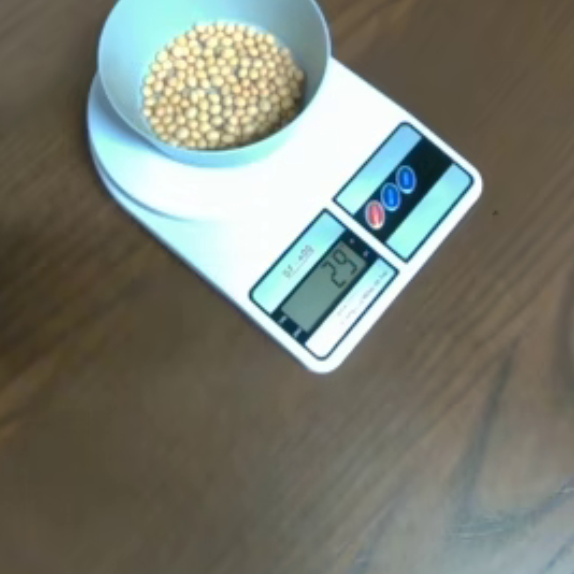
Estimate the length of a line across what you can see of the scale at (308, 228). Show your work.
Physical size ~ 15.5 cm
Opposite edges: (184, 262), (349, 69)
Apparent size = sqrt((349 - 184)**2 + (262 - 69)**2) = 254 px
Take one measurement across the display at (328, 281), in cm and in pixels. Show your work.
Physical size ~ 5.2 cm
Opposite edges: (293, 322), (354, 252)
Apparent size = sqrt((354 - 293)**2 + (322 - 252)**2) = 93 px
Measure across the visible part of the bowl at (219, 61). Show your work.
Physical size ~ 12.1 cm
Opposite edges: (99, 61), (327, 61)
Apparent size = 327 - 99 = 228 px
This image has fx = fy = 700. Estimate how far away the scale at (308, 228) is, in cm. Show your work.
Depth = focal length * physical size / apparent size = 700 * 15.5 / 254 = 42.7 cm
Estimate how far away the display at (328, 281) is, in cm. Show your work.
Depth = focal length * physical size / apparent size = 700 * 5.2 / 93 = 39.1 cm
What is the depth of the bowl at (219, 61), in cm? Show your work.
Depth = focal length * physical size / apparent size = 700 * 12.1 / 228 = 37.1 cm
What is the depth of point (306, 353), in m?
0.379
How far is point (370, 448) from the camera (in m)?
0.378
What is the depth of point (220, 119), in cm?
39.1
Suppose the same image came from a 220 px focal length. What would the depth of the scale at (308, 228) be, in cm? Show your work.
Depth = focal length * physical size / apparent size = 220 * 15.5 / 254 = 13.4 cm
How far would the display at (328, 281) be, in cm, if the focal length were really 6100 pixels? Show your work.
Depth = focal length * physical size / apparent size = 6100 * 5.2 / 93 = 341.1 cm
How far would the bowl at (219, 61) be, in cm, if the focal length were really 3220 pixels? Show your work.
Depth = focal length * physical size / apparent size = 3220 * 12.1 / 228 = 170.9 cm
